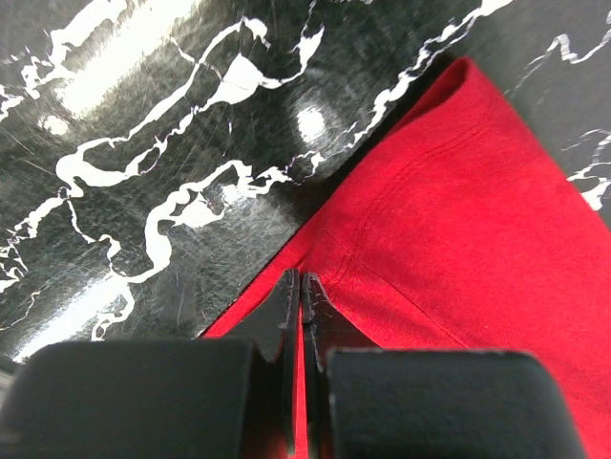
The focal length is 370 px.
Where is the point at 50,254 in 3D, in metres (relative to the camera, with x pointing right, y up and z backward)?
(-0.120, -0.010, -0.172)

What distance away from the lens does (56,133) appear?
0.14 meters

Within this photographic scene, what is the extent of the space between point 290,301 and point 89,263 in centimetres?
12.1

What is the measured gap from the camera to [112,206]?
164 mm

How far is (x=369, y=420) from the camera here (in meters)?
0.03

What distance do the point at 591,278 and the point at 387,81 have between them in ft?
0.55

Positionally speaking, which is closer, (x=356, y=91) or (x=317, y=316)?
(x=317, y=316)

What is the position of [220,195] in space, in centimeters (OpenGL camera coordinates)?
(-3.9, 1.7, -16.8)

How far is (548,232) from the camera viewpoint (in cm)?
19.4

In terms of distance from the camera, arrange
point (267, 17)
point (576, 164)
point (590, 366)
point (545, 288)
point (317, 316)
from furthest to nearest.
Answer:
point (590, 366)
point (545, 288)
point (576, 164)
point (267, 17)
point (317, 316)

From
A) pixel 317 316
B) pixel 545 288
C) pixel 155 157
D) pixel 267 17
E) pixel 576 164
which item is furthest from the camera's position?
pixel 545 288

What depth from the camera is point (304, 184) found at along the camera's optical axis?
0.561ft

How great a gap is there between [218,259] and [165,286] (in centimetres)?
3.2

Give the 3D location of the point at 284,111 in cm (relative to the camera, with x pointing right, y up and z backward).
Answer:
(-0.9, 5.0, -15.2)

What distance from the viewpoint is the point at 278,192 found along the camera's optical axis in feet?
0.56

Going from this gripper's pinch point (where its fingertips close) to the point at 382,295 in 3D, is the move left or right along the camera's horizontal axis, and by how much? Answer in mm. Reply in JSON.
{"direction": "right", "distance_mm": 43}

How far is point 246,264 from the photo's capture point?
19.1 centimetres

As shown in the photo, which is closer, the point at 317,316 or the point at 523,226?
the point at 317,316

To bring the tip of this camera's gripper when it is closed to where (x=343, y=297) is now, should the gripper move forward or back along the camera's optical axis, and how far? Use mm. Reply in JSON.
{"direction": "forward", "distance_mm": 50}

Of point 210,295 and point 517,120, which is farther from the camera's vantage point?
point 210,295

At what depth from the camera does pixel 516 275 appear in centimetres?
20.6

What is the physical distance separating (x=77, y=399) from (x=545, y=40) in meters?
0.19

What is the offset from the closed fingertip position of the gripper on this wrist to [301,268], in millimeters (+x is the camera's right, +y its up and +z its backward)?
(-1, 1, -42)

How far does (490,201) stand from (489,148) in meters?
0.03

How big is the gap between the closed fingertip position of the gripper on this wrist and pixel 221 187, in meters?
0.06

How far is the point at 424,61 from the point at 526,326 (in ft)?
0.56

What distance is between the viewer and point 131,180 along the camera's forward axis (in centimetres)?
15.9
